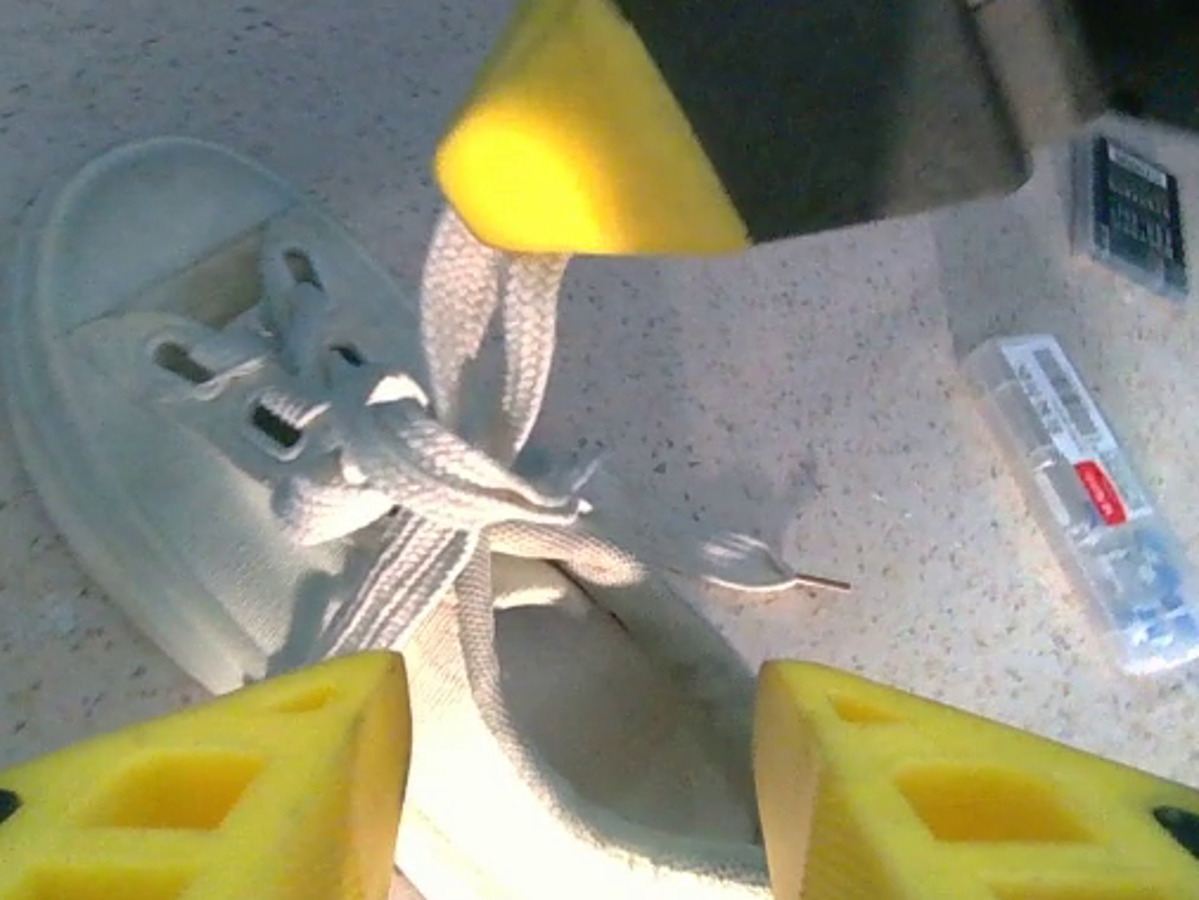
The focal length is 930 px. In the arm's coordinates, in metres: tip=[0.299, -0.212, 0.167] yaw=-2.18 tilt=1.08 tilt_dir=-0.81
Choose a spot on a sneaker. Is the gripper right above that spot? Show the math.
Sneaker: pixel (287, 484)
Where the gripper would land: (367, 847)
Gap right in the picture ≈ -0.032 m
Gap up in the picture ≈ 0.060 m
Picture right, in the arm's axes = (cos(yaw), sin(yaw)) = (cos(-2.18), sin(-2.18)) = (-0.572, -0.820)
Picture up, in the arm's axes = (-sin(yaw), cos(yaw)) = (0.820, -0.572)
Move = gap right × picture right + gap up × picture up = -0.032 × (-0.572, -0.820) + 0.060 × (0.820, -0.572) = (0.068, -0.008) m
Target = tip + move = (0.299, -0.212) + (0.068, -0.008) = (0.367, -0.220) m
Length of the move = √(0.068² + (-0.008)²) = 0.068 m
Lined up (within 0.02 m)? 0.068 ≥ 0.02, so no
